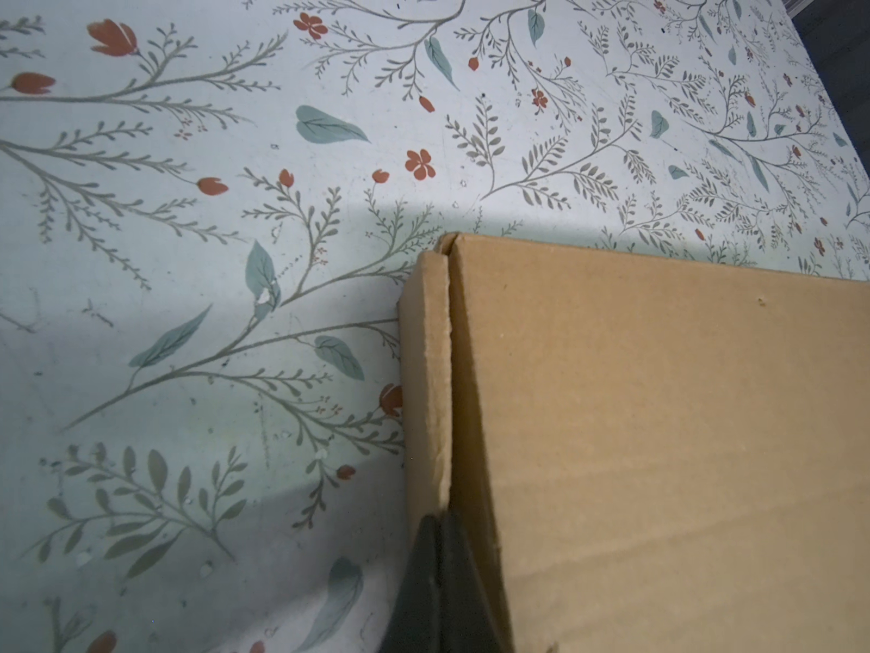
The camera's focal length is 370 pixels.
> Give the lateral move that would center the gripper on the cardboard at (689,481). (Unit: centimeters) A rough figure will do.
8 right
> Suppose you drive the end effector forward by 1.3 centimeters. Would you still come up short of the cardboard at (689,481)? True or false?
true
